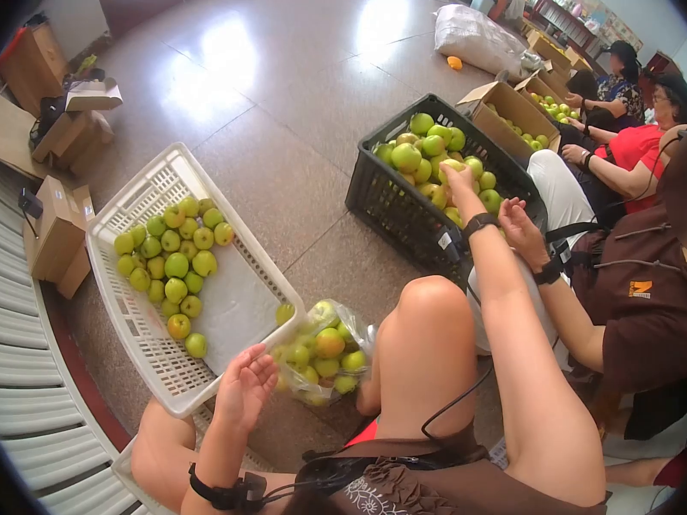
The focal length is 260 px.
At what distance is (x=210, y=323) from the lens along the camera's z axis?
66.1cm

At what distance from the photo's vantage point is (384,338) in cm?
35.2

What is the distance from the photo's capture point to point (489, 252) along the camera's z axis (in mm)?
327

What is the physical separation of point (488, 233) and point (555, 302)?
0.606 ft

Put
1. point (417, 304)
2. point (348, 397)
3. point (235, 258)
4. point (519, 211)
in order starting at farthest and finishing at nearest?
point (235, 258) → point (348, 397) → point (519, 211) → point (417, 304)

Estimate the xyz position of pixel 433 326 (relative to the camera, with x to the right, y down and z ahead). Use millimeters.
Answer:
(115, 90, 319)

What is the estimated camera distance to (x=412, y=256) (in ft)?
2.547

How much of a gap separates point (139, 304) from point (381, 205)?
0.694 meters

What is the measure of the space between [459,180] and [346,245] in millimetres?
407

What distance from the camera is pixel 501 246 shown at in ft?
1.060

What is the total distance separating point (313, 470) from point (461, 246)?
436 millimetres

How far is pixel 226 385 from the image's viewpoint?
26.4 cm

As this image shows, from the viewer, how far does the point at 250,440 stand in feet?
1.957

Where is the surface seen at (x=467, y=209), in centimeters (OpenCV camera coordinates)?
(21.1, -8.0, 40.8)

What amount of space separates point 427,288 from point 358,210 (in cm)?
49.8

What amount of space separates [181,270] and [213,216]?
0.597 ft

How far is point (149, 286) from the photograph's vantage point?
565 millimetres

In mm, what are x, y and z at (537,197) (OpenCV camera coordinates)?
(571, -172, 607)

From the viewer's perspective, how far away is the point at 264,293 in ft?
2.326

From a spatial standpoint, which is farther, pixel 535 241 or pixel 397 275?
pixel 397 275

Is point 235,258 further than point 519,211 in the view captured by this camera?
Yes

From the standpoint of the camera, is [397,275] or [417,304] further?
[397,275]

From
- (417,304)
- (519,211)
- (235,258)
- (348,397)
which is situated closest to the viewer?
(417,304)
